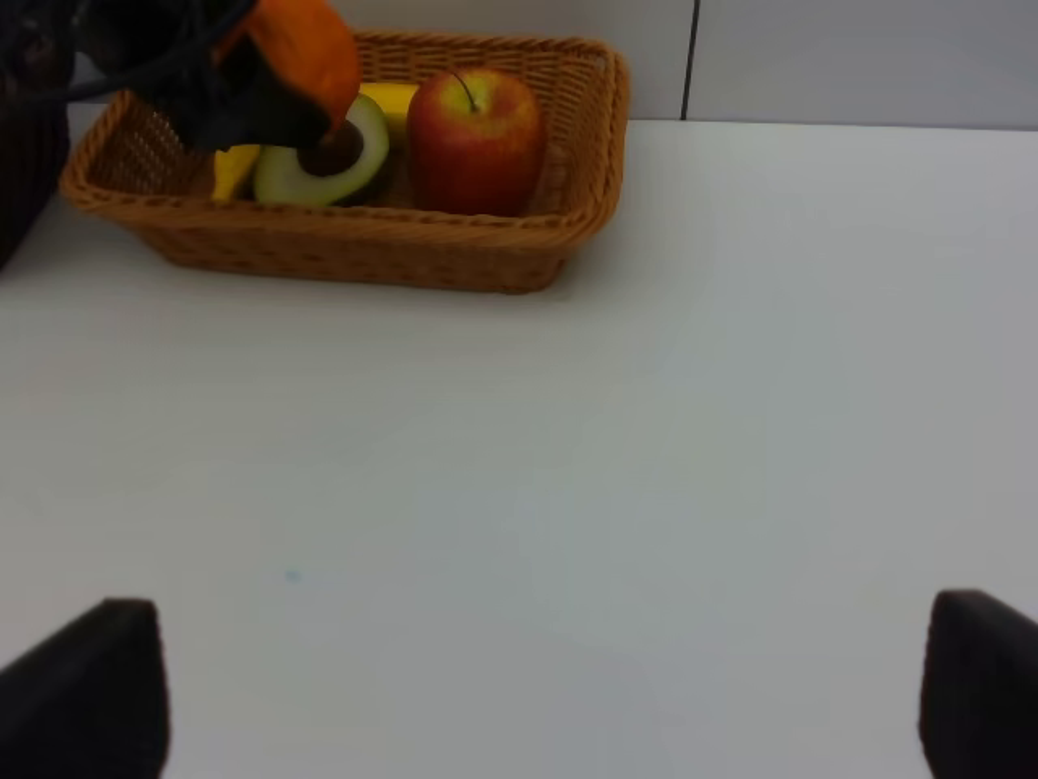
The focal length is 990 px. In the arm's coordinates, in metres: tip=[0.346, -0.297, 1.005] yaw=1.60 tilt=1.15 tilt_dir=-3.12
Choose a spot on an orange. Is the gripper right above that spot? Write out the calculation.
Orange: at (308, 57)
Going straight down, the gripper lands: below the picture
Error right in the picture ≈ -0.092 m
Error up in the picture ≈ 0.388 m
Picture right, in the arm's axes = (cos(yaw), sin(yaw)) = (cos(1.60), sin(1.60)) = (-0.029, 1.000)
Picture up, in the arm's axes = (-sin(yaw), cos(yaw)) = (-1.000, -0.029)
Move = error right * picture right + error up * picture up = -0.092 * (-0.029, 1.000) + 0.388 * (-1.000, -0.029) = (-0.385, -0.103) m
Goal = tip + move = (0.346, -0.297) + (-0.385, -0.103) = (-0.039, -0.400) m
Length of the move = sqrt((-0.385)^2 + (-0.103)^2) = 0.399 m
Lined up (within 0.02 m)? 0.399 >= 0.02, so no
